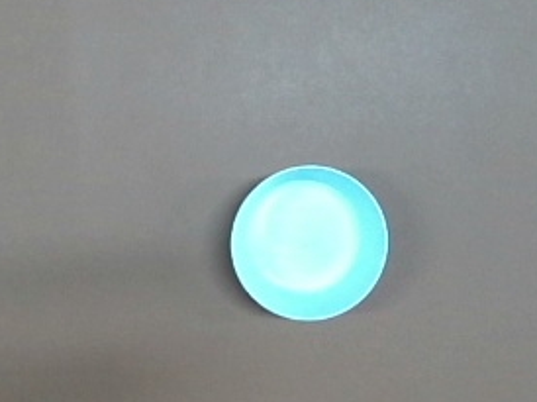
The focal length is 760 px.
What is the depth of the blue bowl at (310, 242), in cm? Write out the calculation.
Real size ≈ 12.3 cm
Opposite edges: (309, 165), (309, 320)
Apparent size = 320 − 165 = 155 px
Depth = focal length × real size / apparent size = 760 × 12.3 / 155 = 60.3 cm
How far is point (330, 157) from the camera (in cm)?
60.7
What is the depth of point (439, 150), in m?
0.604
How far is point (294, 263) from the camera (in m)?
0.621
